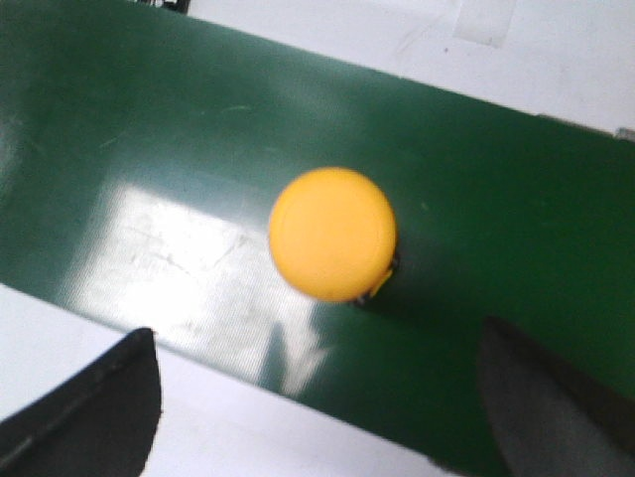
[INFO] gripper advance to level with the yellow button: 2.3 cm
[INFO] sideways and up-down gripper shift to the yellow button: Right: 0.1 cm / up: 2.7 cm
